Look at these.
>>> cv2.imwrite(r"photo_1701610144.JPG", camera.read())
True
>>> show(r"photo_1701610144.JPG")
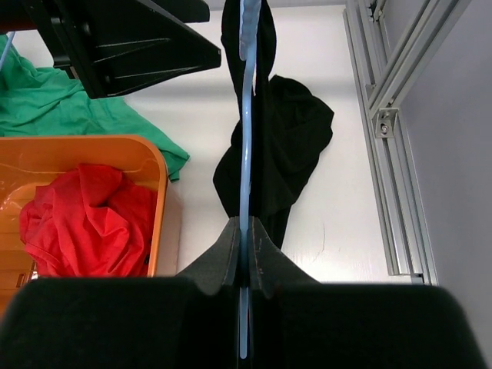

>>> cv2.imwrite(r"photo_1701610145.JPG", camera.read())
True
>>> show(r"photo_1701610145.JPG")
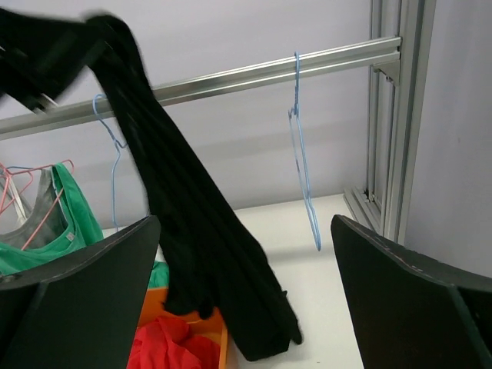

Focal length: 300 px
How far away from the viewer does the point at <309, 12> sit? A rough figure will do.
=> 74 centimetres
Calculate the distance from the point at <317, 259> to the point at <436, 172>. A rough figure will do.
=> 35 centimetres
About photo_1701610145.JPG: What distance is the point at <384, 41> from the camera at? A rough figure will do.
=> 43 centimetres
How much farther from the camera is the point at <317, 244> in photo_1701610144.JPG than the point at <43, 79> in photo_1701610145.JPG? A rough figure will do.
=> 29 centimetres
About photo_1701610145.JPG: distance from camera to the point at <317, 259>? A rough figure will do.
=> 78 centimetres
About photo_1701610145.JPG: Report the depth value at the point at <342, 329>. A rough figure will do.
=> 61 centimetres
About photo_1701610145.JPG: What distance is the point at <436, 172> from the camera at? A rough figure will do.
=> 59 centimetres
